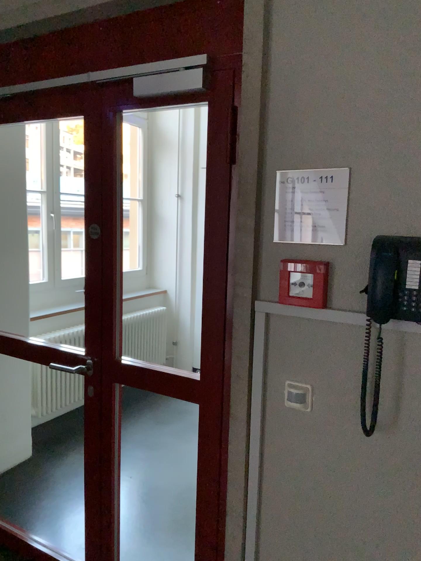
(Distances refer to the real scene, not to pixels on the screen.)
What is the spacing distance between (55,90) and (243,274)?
1121mm

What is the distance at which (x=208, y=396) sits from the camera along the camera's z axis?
64.8 inches

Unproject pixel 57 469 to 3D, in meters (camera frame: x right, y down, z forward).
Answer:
(-0.98, 1.26, 3.02)

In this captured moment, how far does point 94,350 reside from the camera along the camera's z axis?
6.25 feet

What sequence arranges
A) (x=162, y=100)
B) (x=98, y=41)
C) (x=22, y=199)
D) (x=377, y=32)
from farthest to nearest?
1. (x=22, y=199)
2. (x=98, y=41)
3. (x=162, y=100)
4. (x=377, y=32)

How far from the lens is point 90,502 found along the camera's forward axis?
6.48ft

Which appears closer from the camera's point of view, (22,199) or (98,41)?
(98,41)

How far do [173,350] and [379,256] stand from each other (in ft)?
12.8

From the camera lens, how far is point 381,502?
4.35ft

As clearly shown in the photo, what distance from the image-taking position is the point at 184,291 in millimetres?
4859

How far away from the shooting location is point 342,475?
4.52 feet

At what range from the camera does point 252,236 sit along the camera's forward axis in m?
1.42

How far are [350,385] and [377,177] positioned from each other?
0.59m

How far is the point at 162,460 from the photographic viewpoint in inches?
125

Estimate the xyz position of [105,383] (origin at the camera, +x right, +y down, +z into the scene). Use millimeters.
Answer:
(-419, 438, 1878)

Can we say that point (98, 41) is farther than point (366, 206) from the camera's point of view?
Yes

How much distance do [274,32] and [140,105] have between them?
53 cm

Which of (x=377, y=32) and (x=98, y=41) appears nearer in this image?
(x=377, y=32)

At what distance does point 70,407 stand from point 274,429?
8.74 feet

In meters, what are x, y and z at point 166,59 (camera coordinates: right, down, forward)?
(-0.15, -0.73, 1.58)

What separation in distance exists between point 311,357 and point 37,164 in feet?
10.1

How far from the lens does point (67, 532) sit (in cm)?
243

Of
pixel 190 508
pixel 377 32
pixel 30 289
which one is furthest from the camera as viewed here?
pixel 30 289
